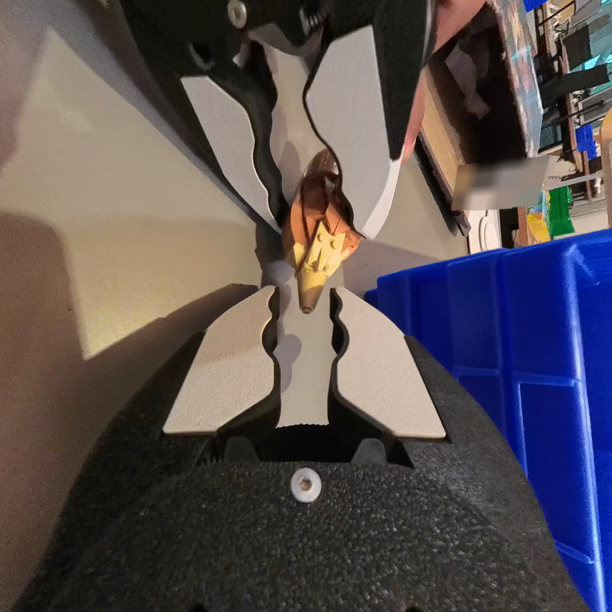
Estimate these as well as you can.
1. Camera distance of the pale bench at <132, 215>?
12.0 centimetres
2. What's the as-the-crow-flies distance from the blue plastic bin at <496, 347> to pixel <492, 74>?
49.9 centimetres
3. Of pixel <603, 476> and the blue plastic bin at <496, 347>, which has the smaller depth?
the blue plastic bin at <496, 347>
4. Distance of pixel <492, 74> from camera < 20 centimetres?
no
5. Which object has the greater depth, pixel <415, 374> or pixel <58, 52>?
pixel <58, 52>
